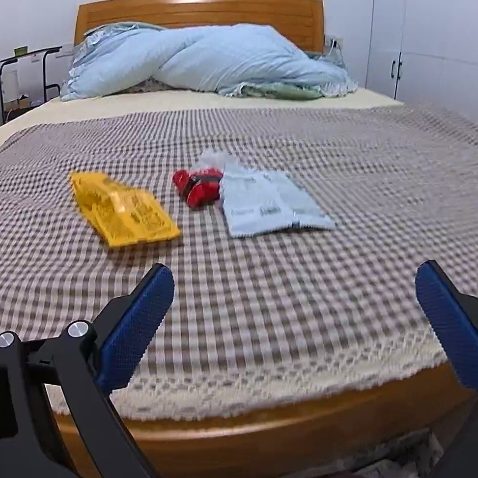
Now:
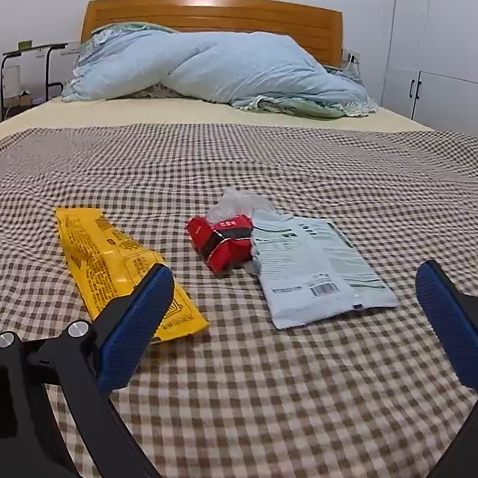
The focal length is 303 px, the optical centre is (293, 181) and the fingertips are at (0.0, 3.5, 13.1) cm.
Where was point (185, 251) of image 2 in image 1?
[171, 197]
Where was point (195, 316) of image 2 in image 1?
[173, 229]
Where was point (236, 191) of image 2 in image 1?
[213, 154]
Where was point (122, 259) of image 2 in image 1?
[123, 198]
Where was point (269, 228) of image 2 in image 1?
[236, 177]
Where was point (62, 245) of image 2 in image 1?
[75, 200]
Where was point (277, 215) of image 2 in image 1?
[245, 170]
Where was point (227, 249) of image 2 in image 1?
[202, 190]
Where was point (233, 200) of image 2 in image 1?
[210, 159]
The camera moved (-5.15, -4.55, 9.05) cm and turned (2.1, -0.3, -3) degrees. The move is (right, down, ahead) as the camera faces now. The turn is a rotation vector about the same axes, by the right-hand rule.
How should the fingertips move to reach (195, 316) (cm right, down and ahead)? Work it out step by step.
In image 1: (173, 229)
Lens distortion: too large to triangulate
Estimated depth ≈ 19.6 cm
Right of the camera ≈ -7.1 cm
Down from the camera ≈ 9.8 cm
From the fingertips = (right, down, depth) − fingertips = (-7.1, 9.8, 19.6) − (0.0, 3.5, 13.1) = (-7.1, 6.3, 6.5) cm
Between the fingers? no
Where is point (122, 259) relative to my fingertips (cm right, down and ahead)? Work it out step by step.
In image 1: (123, 198)
Lens distortion: too large to triangulate
Estimated depth ≈ 22.3 cm
Right of the camera ≈ -14.7 cm
Down from the camera ≈ 6.7 cm
From the fingertips = (right, down, depth) − fingertips = (-14.7, 6.7, 22.3) − (0.0, 3.5, 13.1) = (-14.7, 3.2, 9.2) cm
Between the fingers? no
